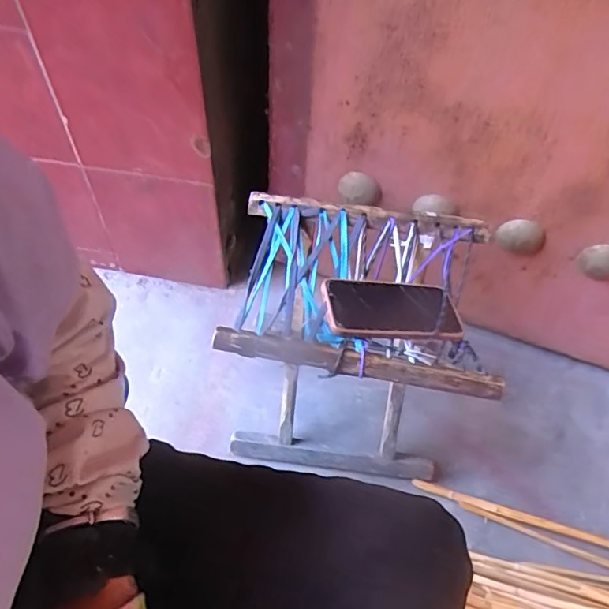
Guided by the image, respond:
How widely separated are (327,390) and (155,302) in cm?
35.8

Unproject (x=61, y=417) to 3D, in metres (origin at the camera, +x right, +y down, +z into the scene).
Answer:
(-0.151, 0.070, 0.328)

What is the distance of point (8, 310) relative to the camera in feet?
0.817

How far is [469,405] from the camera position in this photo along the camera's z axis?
2.911 feet

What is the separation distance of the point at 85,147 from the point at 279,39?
1.051ft

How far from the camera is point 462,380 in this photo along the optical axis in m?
0.562

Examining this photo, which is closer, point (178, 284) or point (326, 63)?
point (326, 63)

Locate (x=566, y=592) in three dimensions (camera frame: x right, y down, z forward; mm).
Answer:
(348, 382, 706)

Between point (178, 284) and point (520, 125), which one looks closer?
point (520, 125)

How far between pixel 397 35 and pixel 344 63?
0.078 meters

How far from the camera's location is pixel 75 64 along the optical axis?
2.163 feet

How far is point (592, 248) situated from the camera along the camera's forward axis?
72.3cm

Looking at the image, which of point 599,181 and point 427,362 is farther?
point 599,181

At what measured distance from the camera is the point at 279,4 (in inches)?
25.07

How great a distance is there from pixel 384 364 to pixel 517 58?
36.0cm

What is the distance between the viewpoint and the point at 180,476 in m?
0.399

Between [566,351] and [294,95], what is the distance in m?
0.625

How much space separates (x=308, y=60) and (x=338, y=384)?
0.501m

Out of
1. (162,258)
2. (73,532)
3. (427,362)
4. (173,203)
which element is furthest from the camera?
(162,258)

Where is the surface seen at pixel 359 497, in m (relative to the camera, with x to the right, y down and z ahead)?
(0.038, 0.134, 0.367)

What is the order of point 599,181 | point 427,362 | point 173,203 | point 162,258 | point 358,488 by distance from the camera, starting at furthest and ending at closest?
point 162,258
point 173,203
point 599,181
point 427,362
point 358,488

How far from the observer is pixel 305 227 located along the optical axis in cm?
70.1

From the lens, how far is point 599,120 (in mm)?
580
